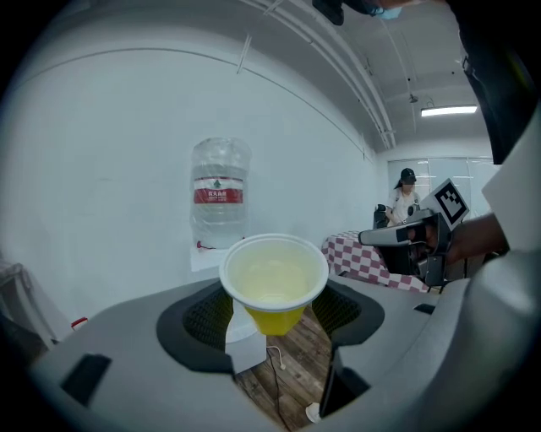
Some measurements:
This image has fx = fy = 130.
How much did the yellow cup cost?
Can't tell from the photo.

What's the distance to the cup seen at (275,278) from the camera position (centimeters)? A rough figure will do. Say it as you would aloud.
nine centimetres

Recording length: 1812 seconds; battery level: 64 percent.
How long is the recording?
The recording is 1812 seconds long.

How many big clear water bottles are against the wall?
One

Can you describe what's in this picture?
A dark gripper holds a yellow cup with a white rim in a white-walled room, with a big clear water bottle behind it and a person in a black cap near a checkered cloth.

